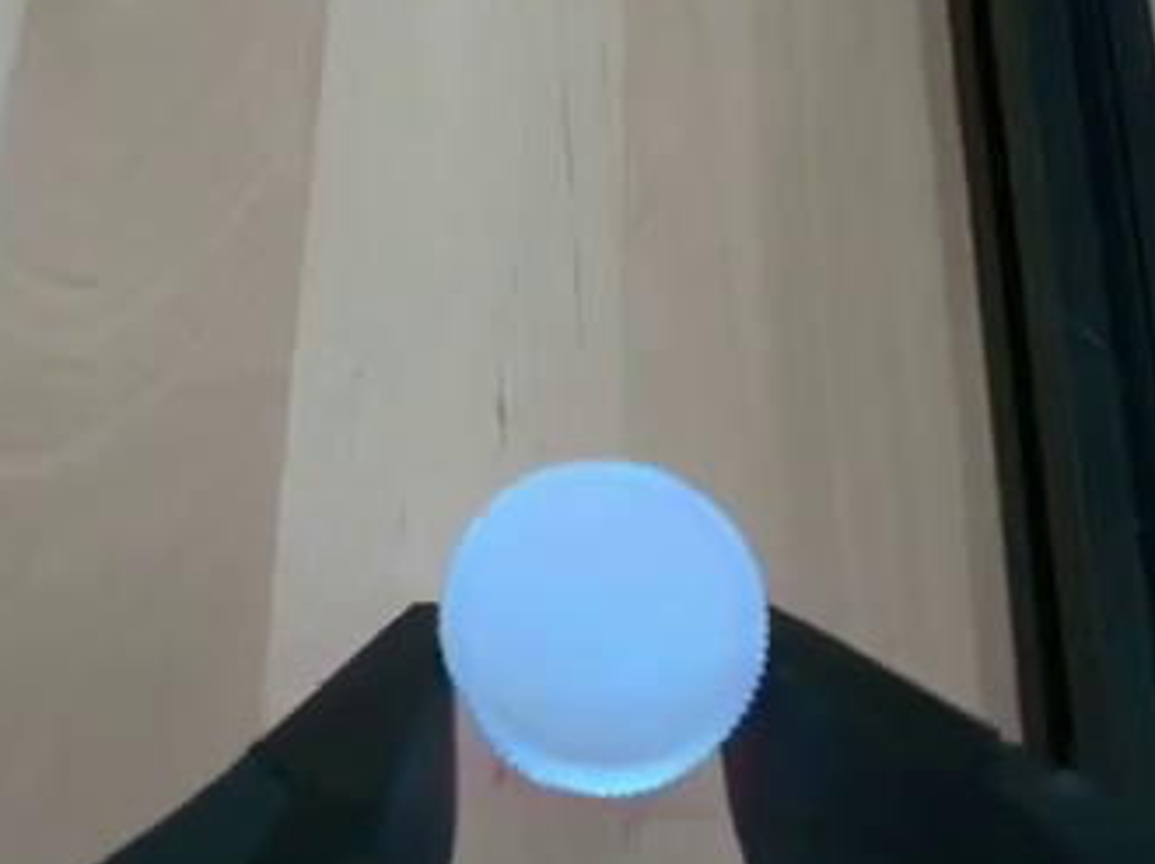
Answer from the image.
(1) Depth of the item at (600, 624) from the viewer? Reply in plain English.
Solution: That's 87 mm.
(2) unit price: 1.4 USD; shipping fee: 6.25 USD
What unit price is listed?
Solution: 1.4 USD
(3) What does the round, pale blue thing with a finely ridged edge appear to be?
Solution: It appears to be a plastic screw cap or lid.
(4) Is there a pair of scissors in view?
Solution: No, there isn't.
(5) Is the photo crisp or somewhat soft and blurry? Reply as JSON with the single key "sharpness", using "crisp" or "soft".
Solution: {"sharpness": "soft"}
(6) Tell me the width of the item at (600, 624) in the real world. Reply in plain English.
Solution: Around 25 mm across.
